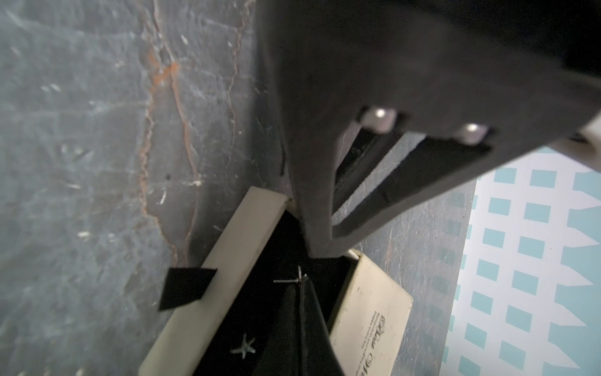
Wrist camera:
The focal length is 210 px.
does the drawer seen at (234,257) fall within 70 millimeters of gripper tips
Yes
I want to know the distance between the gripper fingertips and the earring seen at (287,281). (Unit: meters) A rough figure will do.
The separation between the fingertips and the earring seen at (287,281) measures 0.01 meters.
